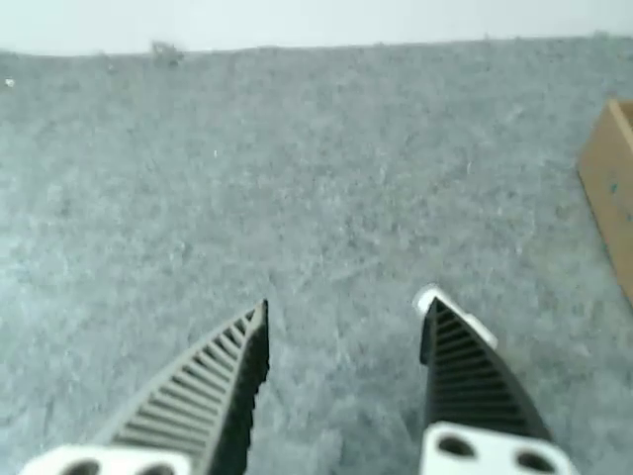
quick q: the box at [608, 183] under 15 cm from the cam?
A: No
B: Yes
Answer:
A
At what distance from the camera does point [102, 375] appear?
A: 6 cm
B: 11 cm
C: 21 cm
D: 39 cm
Answer:
C
Relative to the camera, is point [603, 449] farther off than point [615, 19]?
A: Yes
B: No
Answer:
B
In this picture, how far from the camera is point [219, 157]?
A: 17 cm
B: 10 cm
C: 28 cm
Answer:
C
Looking at this photo, would you say point [284, 240] is nearer to the camera than point [346, 454]?
A: Yes
B: No
Answer:
B
Depth to point [48, 425], please.
A: 20 cm
B: 5 cm
C: 3 cm
D: 10 cm
Answer:
A
